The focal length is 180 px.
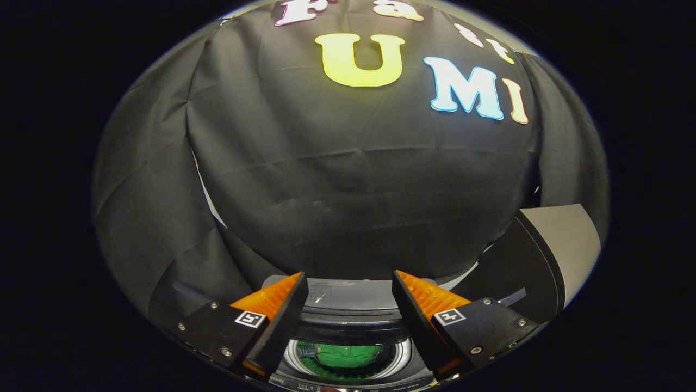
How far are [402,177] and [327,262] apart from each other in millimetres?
585

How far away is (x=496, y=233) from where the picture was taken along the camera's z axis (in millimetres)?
874

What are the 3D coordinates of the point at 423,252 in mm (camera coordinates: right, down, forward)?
(390, 312, 893)

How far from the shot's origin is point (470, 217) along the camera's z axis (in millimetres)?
786

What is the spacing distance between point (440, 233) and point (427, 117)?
2.095 feet

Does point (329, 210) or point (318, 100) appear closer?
point (318, 100)

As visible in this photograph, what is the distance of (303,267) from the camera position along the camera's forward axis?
0.836m

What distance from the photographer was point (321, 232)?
0.747m

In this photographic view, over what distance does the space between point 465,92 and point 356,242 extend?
2.999ft

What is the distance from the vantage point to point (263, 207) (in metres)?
0.617

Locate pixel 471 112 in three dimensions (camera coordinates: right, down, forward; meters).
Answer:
(0.496, -0.434, 0.520)

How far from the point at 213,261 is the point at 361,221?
650 mm

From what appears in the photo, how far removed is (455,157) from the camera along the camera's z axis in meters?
0.632

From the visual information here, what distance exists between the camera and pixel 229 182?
0.512m

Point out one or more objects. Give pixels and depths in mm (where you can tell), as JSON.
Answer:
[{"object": "washing machine lid", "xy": [349, 356]}, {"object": "booth", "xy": [348, 179], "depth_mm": 666}]

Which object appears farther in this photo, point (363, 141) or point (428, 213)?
point (428, 213)

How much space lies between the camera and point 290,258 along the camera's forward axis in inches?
30.83

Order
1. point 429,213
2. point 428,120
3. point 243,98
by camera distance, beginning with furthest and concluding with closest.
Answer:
1. point 429,213
2. point 428,120
3. point 243,98
